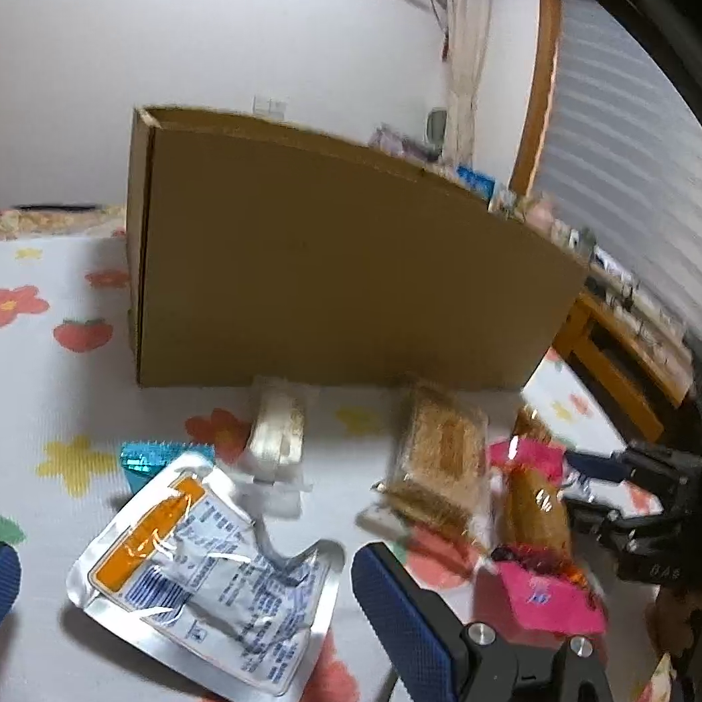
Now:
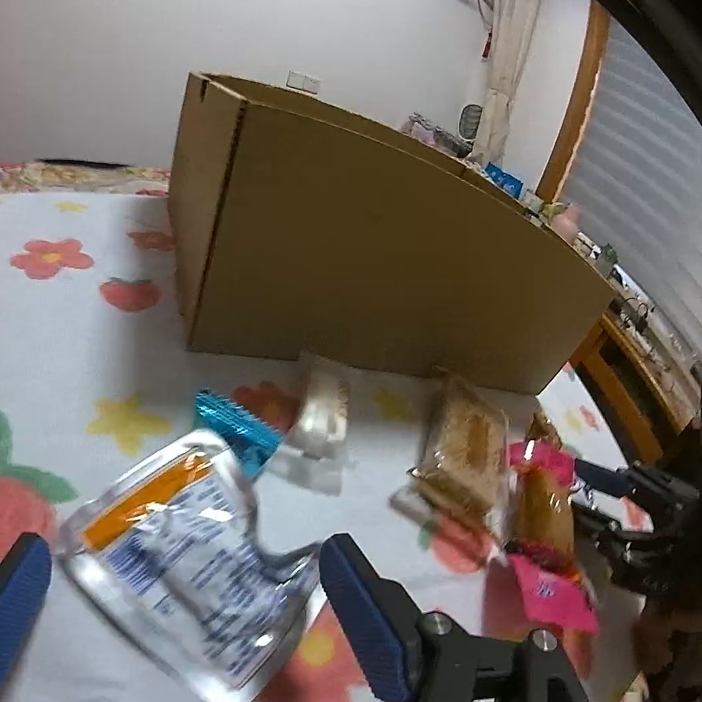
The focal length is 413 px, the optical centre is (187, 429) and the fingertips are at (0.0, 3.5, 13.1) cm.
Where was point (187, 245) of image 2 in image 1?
[133, 281]
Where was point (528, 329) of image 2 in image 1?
[499, 323]
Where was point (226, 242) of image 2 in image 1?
[156, 274]
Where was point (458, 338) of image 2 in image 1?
[422, 341]
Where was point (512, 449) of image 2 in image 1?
[492, 450]
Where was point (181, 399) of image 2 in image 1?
[128, 436]
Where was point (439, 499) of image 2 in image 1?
[412, 512]
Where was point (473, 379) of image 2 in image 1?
[446, 382]
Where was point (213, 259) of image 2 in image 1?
[145, 292]
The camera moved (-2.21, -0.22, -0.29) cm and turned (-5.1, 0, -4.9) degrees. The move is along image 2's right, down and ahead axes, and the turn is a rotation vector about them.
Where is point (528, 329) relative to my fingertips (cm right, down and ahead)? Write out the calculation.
Match in image 1: (499, 323)
Lens distortion: too large to triangulate
Depth ≈ 19.3 cm
Right of the camera ≈ 22.1 cm
Down from the camera ≈ -6.4 cm
From the fingertips = (right, down, depth) - fingertips = (22.1, -6.4, 19.3) - (0.0, 3.5, 13.1) = (22.1, -9.9, 6.2) cm
If I closed now, would that point be between the fingertips? no
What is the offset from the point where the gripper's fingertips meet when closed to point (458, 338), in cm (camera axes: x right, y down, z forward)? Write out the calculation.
Match in image 1: (422, 341)
Lens distortion: too large to triangulate
Depth ≈ 19.9 cm
Right of the camera ≈ 15.8 cm
Down from the camera ≈ -5.3 cm
From the fingertips = (right, down, depth) - fingertips = (15.8, -5.3, 19.9) - (0.0, 3.5, 13.1) = (15.8, -8.8, 6.8) cm
If I closed now, would that point be between the fingertips? no
